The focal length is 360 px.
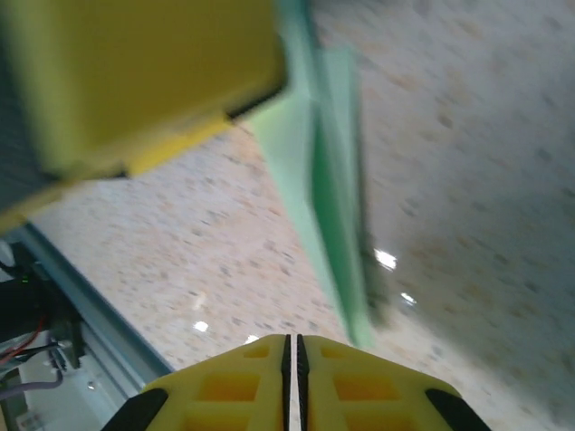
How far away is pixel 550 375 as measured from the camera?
0.266 feet

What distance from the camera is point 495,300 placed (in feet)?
0.282

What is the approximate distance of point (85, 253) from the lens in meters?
0.288

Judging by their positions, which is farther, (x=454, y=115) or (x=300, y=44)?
(x=300, y=44)

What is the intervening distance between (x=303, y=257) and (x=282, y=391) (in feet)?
0.217

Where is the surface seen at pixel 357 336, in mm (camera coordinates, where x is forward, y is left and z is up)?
(117, -23, -40)

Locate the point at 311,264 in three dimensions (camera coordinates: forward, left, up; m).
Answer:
(0.125, -0.008, -0.017)

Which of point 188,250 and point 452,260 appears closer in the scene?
point 452,260

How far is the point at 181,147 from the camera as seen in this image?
0.120 metres

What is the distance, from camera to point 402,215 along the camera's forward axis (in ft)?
0.322

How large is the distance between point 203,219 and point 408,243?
0.098 metres

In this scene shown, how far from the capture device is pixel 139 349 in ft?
0.853

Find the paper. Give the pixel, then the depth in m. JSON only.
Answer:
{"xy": [333, 180], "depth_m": 0.111}

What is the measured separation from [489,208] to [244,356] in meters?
0.066

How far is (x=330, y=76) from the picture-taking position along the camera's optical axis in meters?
0.104

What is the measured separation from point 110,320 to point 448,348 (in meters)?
0.276

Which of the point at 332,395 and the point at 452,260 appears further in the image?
the point at 452,260

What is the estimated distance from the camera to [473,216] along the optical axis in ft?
0.281
